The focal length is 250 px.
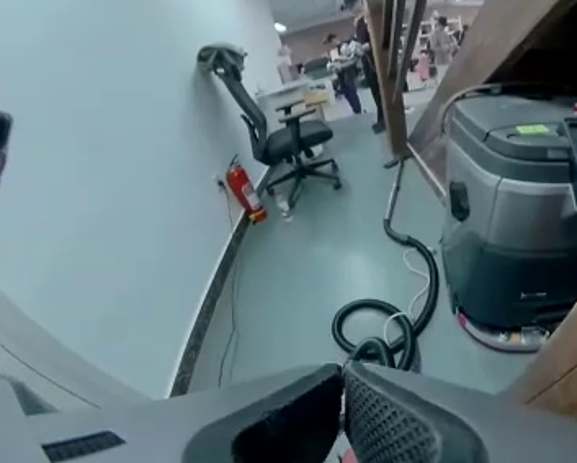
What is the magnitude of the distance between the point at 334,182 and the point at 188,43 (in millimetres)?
1489

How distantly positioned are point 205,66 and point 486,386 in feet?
7.22

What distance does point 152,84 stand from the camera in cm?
119.8

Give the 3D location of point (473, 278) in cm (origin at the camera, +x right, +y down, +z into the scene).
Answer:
(51.0, 13.1, 55.9)

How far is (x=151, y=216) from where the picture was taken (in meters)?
1.11

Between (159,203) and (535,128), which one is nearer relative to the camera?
(535,128)

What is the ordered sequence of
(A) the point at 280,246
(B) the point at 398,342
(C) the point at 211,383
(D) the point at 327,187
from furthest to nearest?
(D) the point at 327,187 → (A) the point at 280,246 → (C) the point at 211,383 → (B) the point at 398,342

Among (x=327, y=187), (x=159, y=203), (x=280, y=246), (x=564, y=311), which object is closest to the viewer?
(x=564, y=311)

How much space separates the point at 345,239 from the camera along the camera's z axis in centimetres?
140.7

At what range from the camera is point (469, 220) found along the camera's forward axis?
514mm

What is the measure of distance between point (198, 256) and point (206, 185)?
45.2 centimetres

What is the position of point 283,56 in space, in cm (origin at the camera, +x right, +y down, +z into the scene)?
(-18.2, -279.3, 358.4)

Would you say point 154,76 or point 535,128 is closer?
point 535,128

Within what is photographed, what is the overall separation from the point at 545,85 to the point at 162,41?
74.73 inches

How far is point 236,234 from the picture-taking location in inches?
70.11

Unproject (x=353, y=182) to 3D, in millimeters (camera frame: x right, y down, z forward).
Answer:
(517, -401, 1927)

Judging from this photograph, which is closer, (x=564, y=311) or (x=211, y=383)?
(x=564, y=311)

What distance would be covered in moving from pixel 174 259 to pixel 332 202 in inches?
44.13

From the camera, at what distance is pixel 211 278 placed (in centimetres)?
142.5

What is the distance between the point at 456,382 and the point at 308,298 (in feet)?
2.43

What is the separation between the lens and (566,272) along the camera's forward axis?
0.36 m

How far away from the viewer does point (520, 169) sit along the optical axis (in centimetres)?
32.6

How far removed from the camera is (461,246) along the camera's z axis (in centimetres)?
60.7
